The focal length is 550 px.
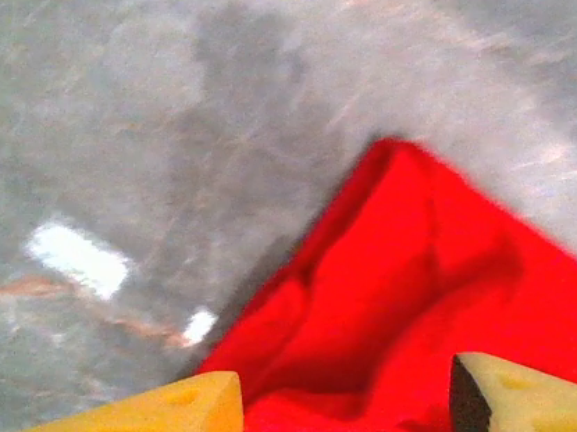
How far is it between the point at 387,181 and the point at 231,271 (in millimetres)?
62

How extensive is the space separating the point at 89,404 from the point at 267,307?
0.255ft

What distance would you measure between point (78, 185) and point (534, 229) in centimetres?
15.8

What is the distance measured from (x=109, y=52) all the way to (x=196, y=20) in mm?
28

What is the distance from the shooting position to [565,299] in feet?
0.668

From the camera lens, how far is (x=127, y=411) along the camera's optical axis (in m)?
0.076

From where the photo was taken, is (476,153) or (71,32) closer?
(71,32)

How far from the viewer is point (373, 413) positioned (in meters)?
0.180

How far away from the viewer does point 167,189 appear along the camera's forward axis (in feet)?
0.598

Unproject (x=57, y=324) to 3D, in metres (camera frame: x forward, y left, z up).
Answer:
(0.193, 0.077, -0.036)

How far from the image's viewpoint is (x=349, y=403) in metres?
0.185

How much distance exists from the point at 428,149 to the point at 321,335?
73 mm

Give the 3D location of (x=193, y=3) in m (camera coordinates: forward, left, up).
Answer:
(0.166, 0.029, 0.065)

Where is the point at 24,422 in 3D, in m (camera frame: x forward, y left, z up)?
(0.203, 0.091, -0.072)

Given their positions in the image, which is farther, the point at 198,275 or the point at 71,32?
the point at 198,275

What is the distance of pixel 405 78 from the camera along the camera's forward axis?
177 millimetres

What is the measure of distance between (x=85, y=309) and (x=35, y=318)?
0.016 metres

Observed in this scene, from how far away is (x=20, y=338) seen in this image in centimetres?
19.4

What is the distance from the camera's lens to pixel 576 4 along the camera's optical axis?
174 millimetres

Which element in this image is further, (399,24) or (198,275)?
(198,275)

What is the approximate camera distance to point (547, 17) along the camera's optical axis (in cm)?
17.4
